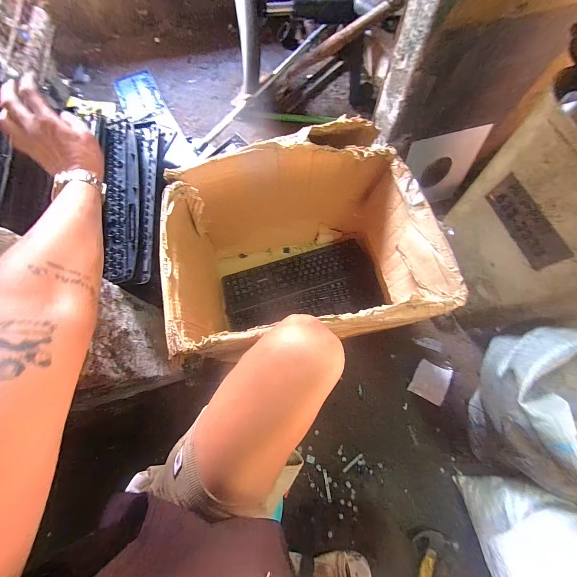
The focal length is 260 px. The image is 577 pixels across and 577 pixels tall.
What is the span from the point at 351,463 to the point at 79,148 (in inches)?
34.02

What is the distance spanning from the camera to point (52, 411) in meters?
0.172

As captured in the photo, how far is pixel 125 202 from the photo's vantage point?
59.5 cm

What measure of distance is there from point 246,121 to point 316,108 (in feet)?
0.882

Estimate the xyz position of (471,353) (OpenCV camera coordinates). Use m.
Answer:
(0.481, 0.171, 0.696)

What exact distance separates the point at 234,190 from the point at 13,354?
51.2 cm

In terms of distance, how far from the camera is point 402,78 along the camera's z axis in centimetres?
53.3

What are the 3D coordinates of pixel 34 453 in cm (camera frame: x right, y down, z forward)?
(-14.6, 9.5, 14.8)

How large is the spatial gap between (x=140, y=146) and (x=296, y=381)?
686 millimetres

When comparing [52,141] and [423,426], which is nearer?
[52,141]

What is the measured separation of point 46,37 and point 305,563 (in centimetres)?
151.2

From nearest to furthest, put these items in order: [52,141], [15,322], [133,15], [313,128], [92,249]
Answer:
1. [15,322]
2. [92,249]
3. [52,141]
4. [313,128]
5. [133,15]

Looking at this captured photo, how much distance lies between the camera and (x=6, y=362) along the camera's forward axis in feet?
0.532

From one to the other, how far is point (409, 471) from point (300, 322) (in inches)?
24.29

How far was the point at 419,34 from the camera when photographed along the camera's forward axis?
17.97 inches

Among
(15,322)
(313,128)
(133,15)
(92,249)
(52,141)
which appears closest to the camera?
(15,322)

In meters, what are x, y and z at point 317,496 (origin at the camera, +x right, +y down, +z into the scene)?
(0.073, 0.521, 0.655)

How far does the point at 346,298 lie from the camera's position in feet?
2.526

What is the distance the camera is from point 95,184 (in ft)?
1.233

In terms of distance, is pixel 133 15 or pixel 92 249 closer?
pixel 92 249

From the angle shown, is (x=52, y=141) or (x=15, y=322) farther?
(x=52, y=141)

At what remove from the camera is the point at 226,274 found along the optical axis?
2.579 ft

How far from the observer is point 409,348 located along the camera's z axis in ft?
2.491
